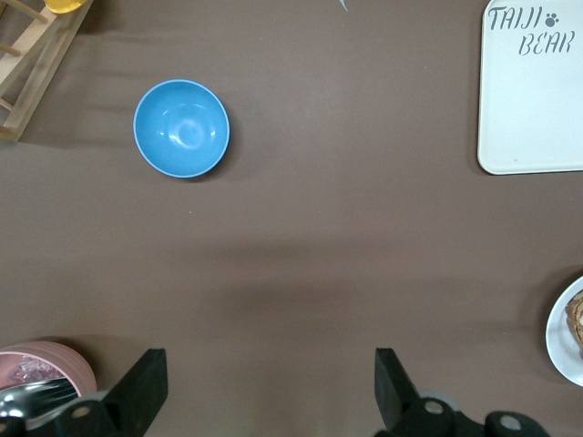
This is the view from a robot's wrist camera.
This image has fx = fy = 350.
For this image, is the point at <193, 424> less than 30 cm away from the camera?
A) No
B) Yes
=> A
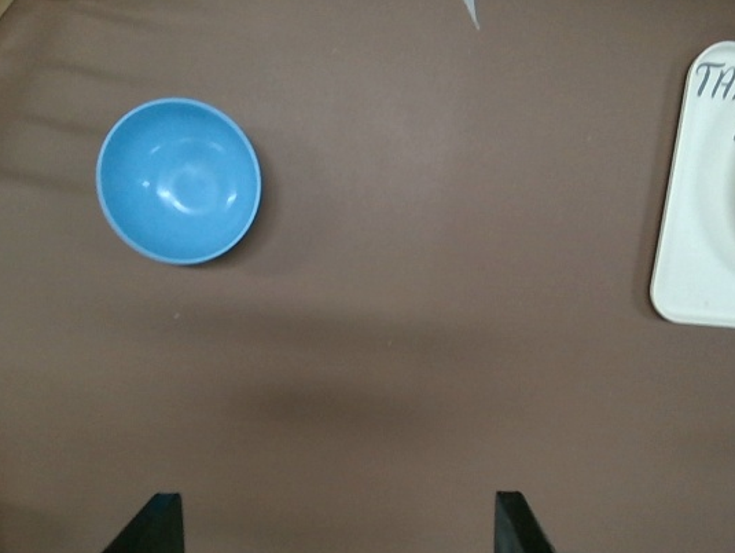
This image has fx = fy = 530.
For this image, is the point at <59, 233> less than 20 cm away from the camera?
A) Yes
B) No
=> B
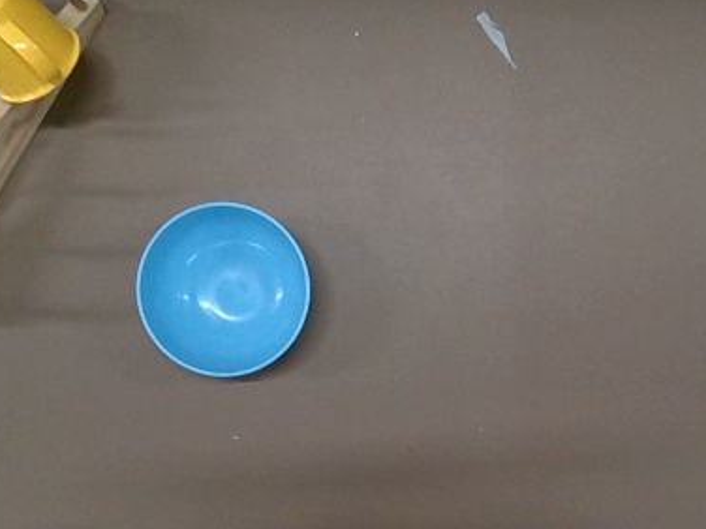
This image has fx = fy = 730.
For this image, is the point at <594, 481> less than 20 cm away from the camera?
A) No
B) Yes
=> A
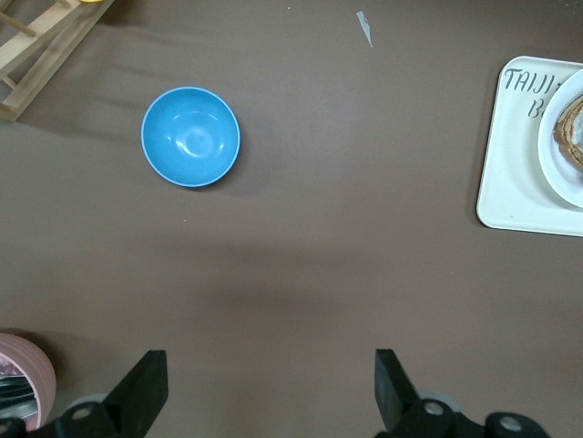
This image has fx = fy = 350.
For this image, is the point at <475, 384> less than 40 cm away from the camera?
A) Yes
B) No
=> B
